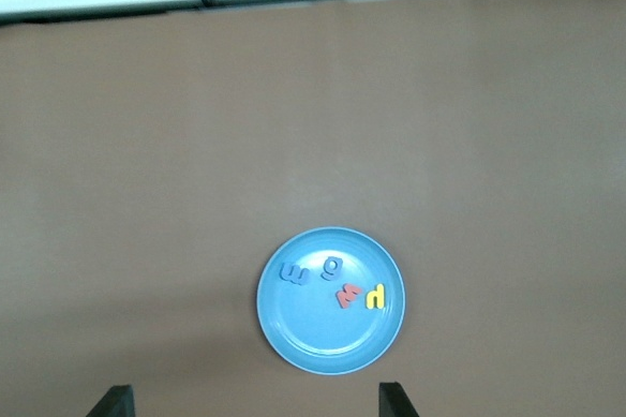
the blue plate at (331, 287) left/right from fingers:
7.9 centimeters right
